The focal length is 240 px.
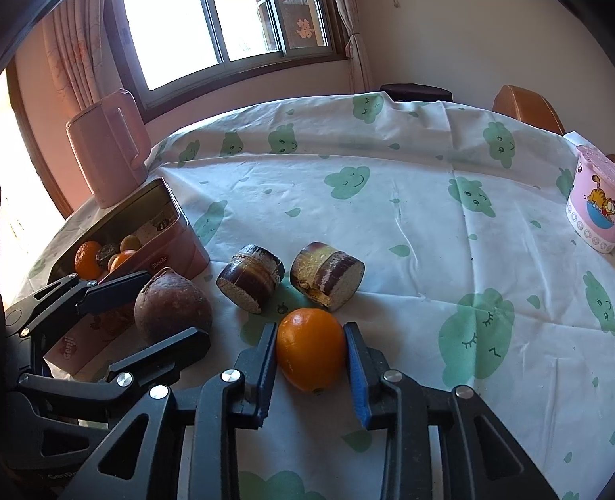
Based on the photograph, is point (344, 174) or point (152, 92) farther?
point (152, 92)

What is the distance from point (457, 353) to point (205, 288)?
0.172 m

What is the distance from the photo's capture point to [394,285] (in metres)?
0.139

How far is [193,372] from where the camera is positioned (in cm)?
12.2

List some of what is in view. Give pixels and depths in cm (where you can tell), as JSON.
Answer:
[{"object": "pink cartoon cup", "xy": [596, 206]}, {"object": "pink jug", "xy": [108, 148]}, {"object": "tablecloth", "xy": [405, 215], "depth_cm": 18.3}, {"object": "loose orange", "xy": [311, 348], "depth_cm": 9.6}]

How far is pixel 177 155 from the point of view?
0.386 m

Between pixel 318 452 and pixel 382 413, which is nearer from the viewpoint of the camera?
pixel 382 413

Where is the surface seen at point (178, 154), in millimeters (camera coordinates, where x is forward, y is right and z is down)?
(384, -239, -182)

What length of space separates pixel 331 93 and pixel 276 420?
2.174 metres

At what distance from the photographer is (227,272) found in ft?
0.442

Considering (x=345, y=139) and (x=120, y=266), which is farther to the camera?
(x=345, y=139)

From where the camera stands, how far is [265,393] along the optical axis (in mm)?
74

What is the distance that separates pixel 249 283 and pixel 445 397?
11.0 centimetres

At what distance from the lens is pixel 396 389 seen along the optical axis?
0.214 ft

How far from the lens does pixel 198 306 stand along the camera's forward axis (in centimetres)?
12.2

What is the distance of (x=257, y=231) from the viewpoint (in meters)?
0.202

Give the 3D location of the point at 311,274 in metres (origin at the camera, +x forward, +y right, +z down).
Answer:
(0.126, 0.002, 0.012)

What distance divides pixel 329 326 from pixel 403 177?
0.185 meters
